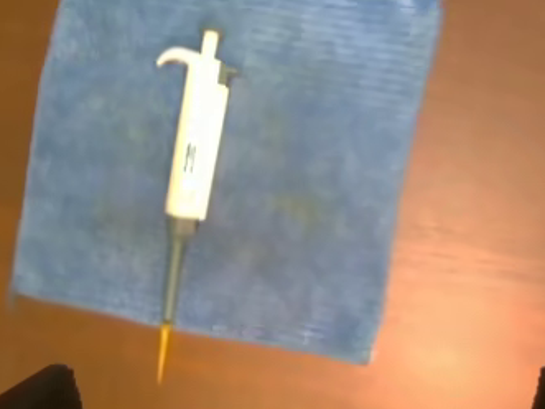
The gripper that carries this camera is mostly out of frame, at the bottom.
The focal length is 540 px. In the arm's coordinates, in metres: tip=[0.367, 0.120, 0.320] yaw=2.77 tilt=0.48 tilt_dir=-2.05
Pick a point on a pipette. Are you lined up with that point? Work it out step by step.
Pipette: at (196, 150)
Spot straight below the gripper: (298, 251)
Error right in the image ≈ -0.077 m
Error up in the image ≈ 0.076 m
Image right, in the arm's axes = (cos(yaw), sin(yaw)) = (cos(2.77), sin(2.77)) = (-0.932, 0.363)
Image up, in the arm's axes = (-sin(yaw), cos(yaw)) = (-0.363, -0.932)
Move = error right × image right + error up × image up = -0.077 × (-0.932, 0.363) + 0.076 × (-0.363, -0.932) = (0.044, -0.099) m
Target = tip + move = (0.367, 0.120) + (0.044, -0.099) = (0.411, 0.021) m
Length of the move = √(0.044² + (-0.099)²) = 0.108 m
Lined up (within 0.02 m)? 0.108 ≥ 0.02, so no
